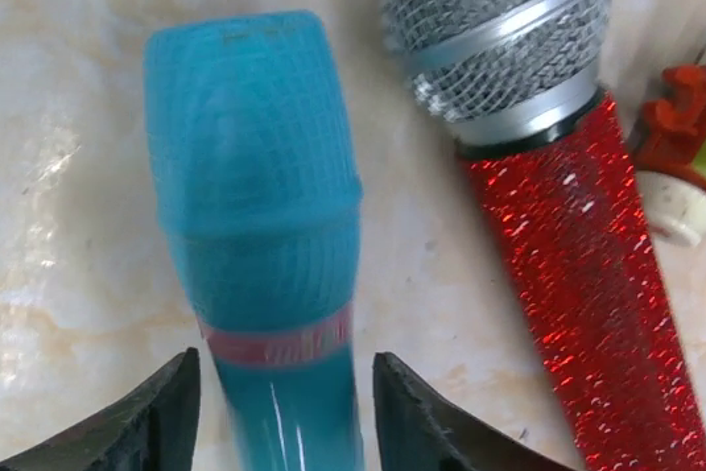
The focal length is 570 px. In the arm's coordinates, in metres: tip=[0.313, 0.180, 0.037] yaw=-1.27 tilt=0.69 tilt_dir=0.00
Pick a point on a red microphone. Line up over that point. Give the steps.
Red microphone: pixel (496, 25)
Going straight down, the gripper lands at: (286, 362)
Gap right in the picture ≈ 0.036 m
Gap up in the picture ≈ 0.079 m
Picture right, in the arm's axes = (cos(yaw), sin(yaw)) = (cos(-1.27), sin(-1.27)) = (0.296, -0.955)
Picture up, in the arm's axes = (-sin(yaw), cos(yaw)) = (0.955, 0.296)
Move = gap right · picture right + gap up · picture up = 0.036 · (0.296, -0.955) + 0.079 · (0.955, 0.296) = (0.086, -0.011) m
Target = tip + move = (0.313, 0.180) + (0.086, -0.011) = (0.399, 0.169) m
Length of the move = √(0.086² + (-0.011)²) = 0.087 m
Lined up to begin with (within 0.02 m)? 0.087 ≥ 0.02, so no
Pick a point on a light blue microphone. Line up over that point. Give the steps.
Light blue microphone: pixel (252, 160)
Going straight down, the gripper lands at: (286, 362)
Gap right in the picture ≈ -0.015 m
Gap up in the picture ≈ 0.052 m
Picture right, in the arm's axes = (cos(yaw), sin(yaw)) = (cos(-1.27), sin(-1.27)) = (0.296, -0.955)
Picture up, in the arm's axes = (-sin(yaw), cos(yaw)) = (0.955, 0.296)
Move = gap right · picture right + gap up · picture up = -0.015 · (0.296, -0.955) + 0.052 · (0.955, 0.296) = (0.045, 0.030) m
Target = tip + move = (0.313, 0.180) + (0.045, 0.030) = (0.358, 0.210) m
Length of the move = √(0.045² + 0.030²) = 0.054 m
Lined up to begin with (within 0.02 m)? 0.054 ≥ 0.02, so no
